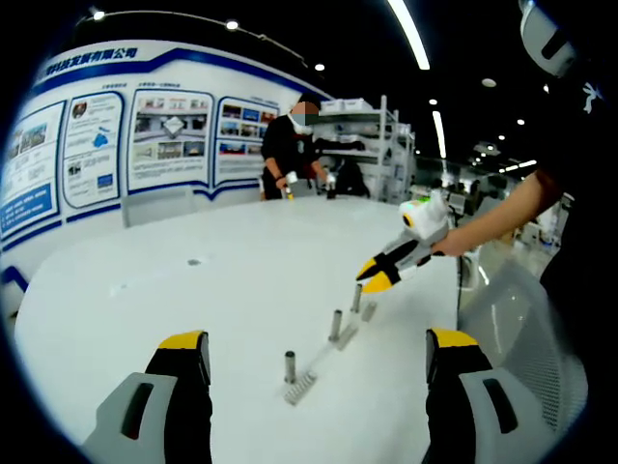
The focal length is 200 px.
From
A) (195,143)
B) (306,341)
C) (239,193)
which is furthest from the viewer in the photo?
(239,193)

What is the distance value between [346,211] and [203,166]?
1698 millimetres

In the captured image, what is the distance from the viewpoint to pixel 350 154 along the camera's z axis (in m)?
2.380

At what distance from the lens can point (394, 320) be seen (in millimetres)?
332

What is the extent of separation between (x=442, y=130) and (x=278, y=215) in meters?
5.434

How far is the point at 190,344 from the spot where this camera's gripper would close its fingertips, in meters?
0.075

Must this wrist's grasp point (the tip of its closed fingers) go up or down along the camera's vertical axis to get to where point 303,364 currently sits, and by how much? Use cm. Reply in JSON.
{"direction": "down", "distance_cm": 11.5}

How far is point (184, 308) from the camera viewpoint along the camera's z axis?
0.306 m

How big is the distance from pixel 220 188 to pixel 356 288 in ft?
7.559

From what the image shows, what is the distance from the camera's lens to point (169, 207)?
0.856 meters

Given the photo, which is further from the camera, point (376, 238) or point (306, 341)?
point (376, 238)

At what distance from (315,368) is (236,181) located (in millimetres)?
2478

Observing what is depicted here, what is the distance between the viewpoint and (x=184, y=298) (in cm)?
33.5

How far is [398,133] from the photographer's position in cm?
287.2

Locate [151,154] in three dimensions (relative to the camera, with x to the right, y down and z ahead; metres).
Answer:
(-1.580, -0.802, 1.391)

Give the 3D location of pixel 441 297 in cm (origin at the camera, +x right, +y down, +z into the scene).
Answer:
(29.8, 14.0, 39.8)

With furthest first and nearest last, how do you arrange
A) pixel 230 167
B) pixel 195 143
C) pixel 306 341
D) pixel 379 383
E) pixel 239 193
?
1. pixel 239 193
2. pixel 230 167
3. pixel 195 143
4. pixel 306 341
5. pixel 379 383

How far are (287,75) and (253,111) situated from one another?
35.28 inches

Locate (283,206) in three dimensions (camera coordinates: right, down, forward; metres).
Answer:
(-0.188, -0.186, 1.226)

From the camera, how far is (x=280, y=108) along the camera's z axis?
251.2cm

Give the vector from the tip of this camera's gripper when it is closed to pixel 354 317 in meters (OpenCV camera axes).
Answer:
(0.069, 0.085, 0.226)

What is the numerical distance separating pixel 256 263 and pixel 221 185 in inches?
80.98

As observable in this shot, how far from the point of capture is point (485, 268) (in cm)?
200.8

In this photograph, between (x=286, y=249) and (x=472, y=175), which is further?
(x=472, y=175)

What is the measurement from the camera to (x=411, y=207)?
0.301 m

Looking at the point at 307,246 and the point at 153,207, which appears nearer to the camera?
the point at 307,246

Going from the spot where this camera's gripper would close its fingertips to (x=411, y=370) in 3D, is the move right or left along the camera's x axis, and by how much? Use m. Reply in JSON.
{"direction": "right", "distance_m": 0.136}
